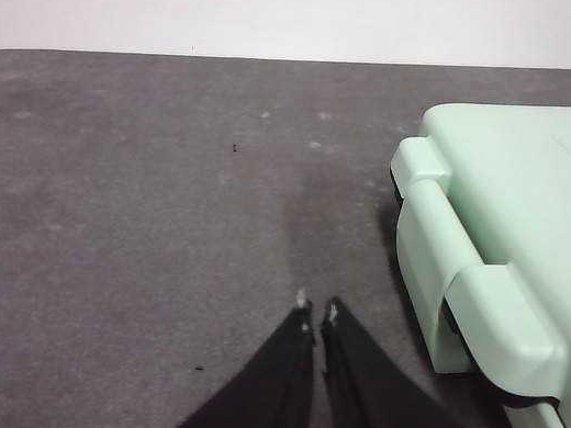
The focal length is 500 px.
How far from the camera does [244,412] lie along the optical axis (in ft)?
0.25

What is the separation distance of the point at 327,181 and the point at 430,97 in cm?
25.3

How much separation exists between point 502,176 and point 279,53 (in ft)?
1.61

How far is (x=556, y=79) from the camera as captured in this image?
26.23 inches

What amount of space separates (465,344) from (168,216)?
0.23 m

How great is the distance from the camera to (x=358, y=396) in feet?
0.26

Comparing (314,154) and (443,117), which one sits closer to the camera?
(443,117)

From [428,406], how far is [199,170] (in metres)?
0.36

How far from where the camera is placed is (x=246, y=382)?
85 mm

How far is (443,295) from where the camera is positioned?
22.1 centimetres

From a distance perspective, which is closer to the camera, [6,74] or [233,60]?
[6,74]

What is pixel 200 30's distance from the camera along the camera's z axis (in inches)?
26.02

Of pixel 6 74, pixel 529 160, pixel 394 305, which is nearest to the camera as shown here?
pixel 529 160

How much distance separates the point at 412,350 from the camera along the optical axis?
0.887 ft

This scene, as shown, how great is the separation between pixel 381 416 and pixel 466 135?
0.25 m

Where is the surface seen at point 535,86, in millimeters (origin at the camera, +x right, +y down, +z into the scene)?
(332, -170, 640)

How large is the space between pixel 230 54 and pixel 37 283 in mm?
461

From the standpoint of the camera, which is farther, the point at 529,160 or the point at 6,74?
the point at 6,74

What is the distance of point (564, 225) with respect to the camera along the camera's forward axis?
0.712ft

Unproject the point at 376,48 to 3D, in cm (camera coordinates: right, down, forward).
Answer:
(12.7, -23.2, 68.6)

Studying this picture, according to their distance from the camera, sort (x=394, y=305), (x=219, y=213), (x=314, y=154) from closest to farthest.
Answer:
(x=394, y=305) → (x=219, y=213) → (x=314, y=154)

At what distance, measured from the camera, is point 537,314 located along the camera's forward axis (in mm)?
182

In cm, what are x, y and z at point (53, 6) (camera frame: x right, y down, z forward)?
(-28.8, -25.9, 63.6)
